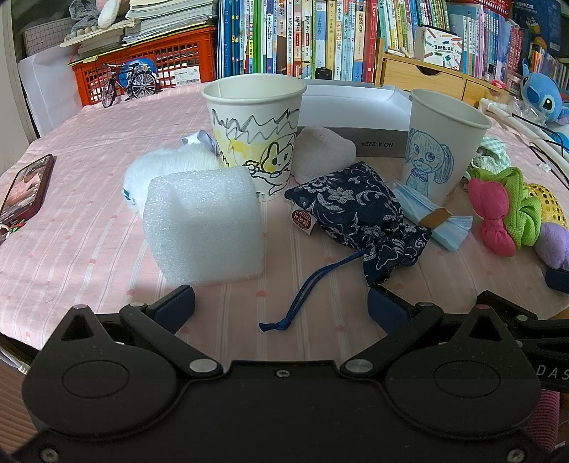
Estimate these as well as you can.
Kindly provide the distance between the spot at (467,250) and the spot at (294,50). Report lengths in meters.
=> 0.556 meters.
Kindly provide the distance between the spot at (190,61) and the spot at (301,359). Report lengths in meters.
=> 0.584 meters.
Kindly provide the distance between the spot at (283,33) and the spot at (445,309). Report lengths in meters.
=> 0.600 meters.
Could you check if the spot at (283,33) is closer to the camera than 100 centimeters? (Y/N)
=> Y.
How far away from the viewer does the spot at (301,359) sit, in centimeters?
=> 12.4 centimeters.
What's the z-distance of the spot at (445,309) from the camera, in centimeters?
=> 14.1 centimeters.
